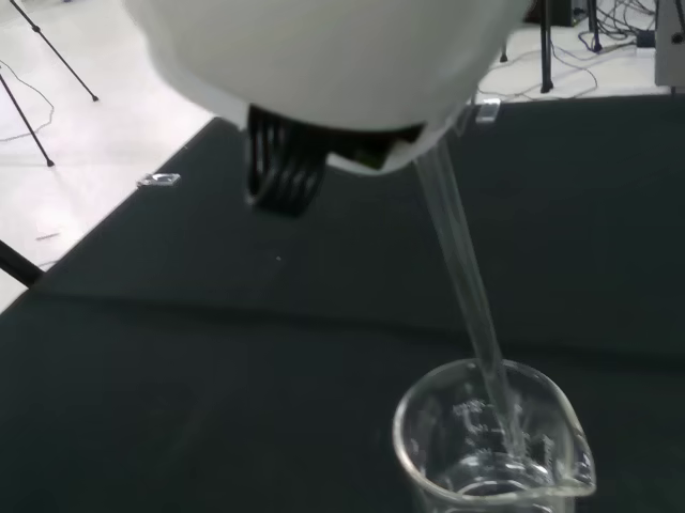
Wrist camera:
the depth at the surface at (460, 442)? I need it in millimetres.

293 mm

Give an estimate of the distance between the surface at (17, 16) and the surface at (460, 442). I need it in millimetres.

5419 mm

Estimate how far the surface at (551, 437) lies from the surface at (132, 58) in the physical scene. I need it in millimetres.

3754 mm

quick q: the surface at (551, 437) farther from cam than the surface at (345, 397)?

No

